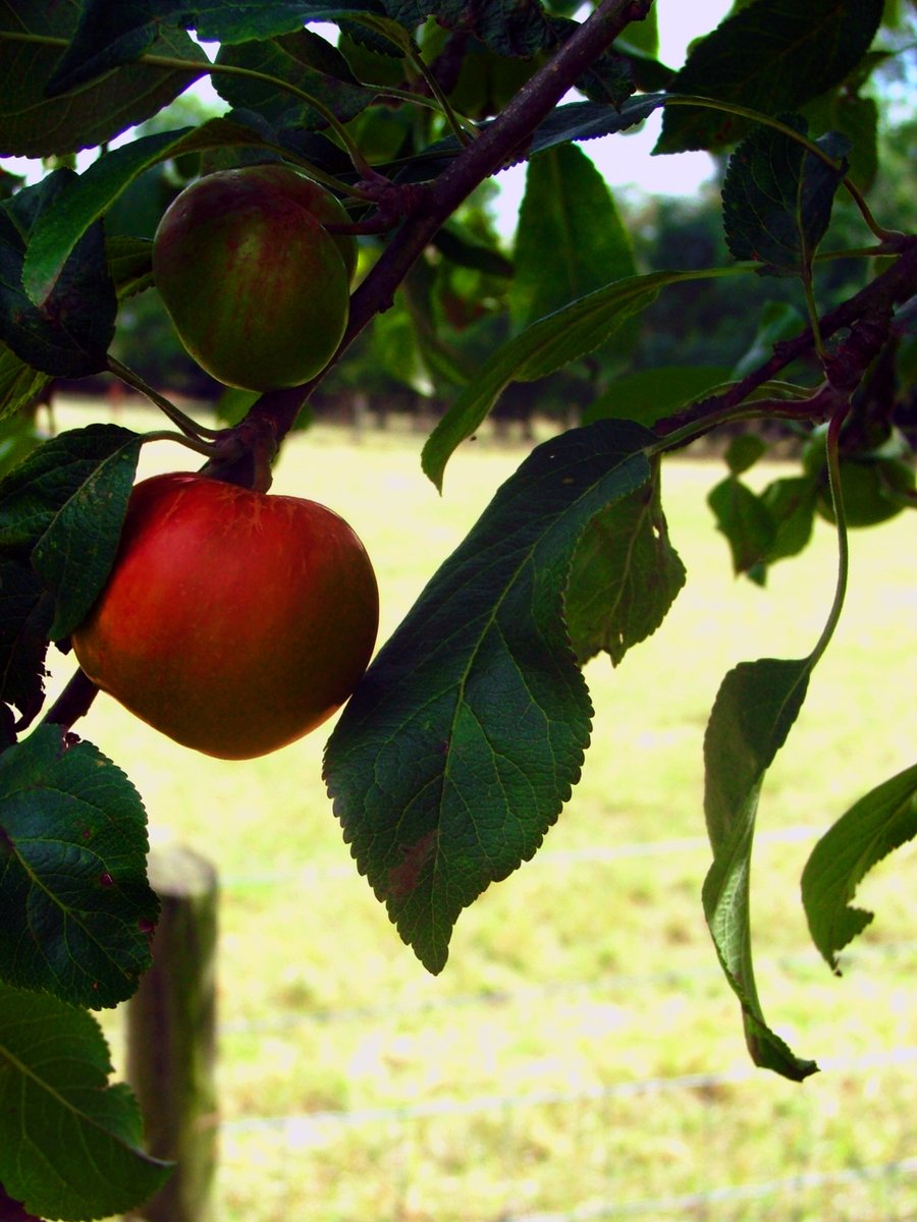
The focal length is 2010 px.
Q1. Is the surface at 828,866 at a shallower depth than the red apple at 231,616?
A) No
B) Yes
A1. A

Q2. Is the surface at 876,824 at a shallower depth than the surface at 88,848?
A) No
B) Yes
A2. A

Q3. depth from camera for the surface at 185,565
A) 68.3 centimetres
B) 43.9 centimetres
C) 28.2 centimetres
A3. B

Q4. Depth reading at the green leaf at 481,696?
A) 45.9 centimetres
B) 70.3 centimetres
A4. A

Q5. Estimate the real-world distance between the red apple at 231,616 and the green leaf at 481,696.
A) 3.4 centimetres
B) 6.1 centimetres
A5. B

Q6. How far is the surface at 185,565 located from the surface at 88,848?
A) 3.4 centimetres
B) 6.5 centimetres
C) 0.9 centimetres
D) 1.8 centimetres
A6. B

